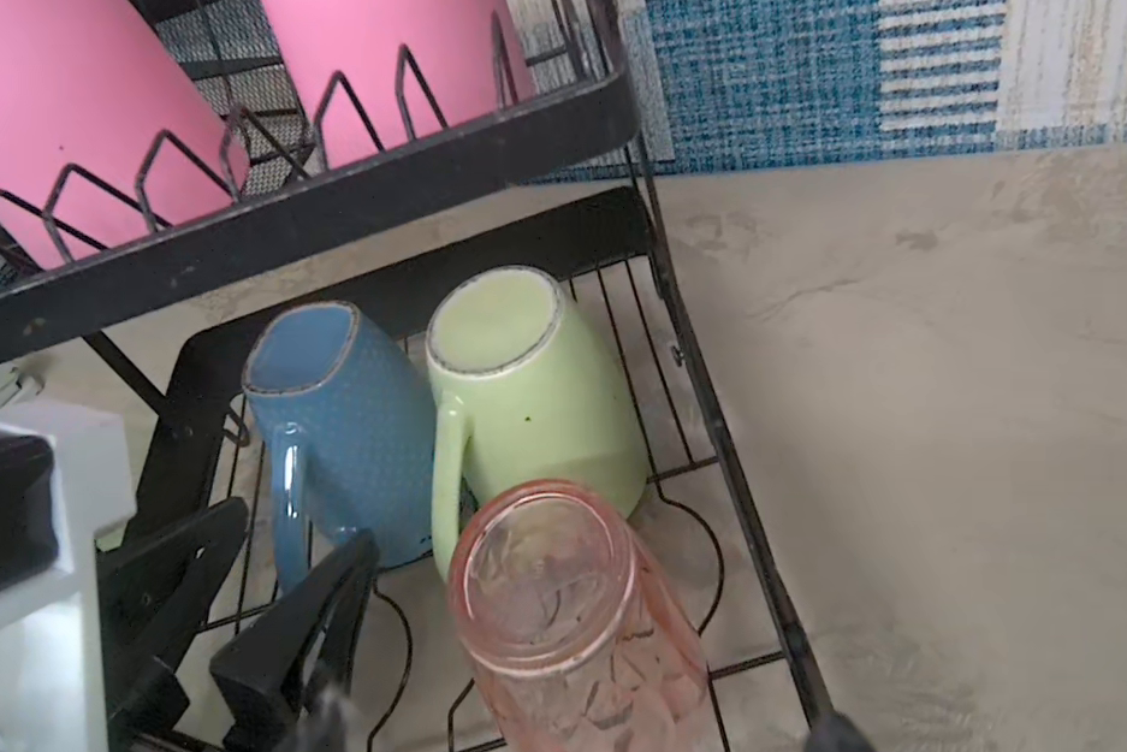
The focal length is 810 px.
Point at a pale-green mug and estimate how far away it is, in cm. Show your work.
Pixel: (534, 410)
Opposite edges: (435, 432), (626, 378)
Size in pixels = √((626 − 435)² + (432 − 378)²) = 198 px
True size ≈ 8.3 cm
Distance = focal length × true size ÷ size in pixels = 810 × 8.3 ÷ 198 = 34.0 cm
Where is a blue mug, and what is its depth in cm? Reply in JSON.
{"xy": [342, 404], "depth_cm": 34.6}
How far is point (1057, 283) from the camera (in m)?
0.426
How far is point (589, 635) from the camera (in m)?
0.255
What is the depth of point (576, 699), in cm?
26.1
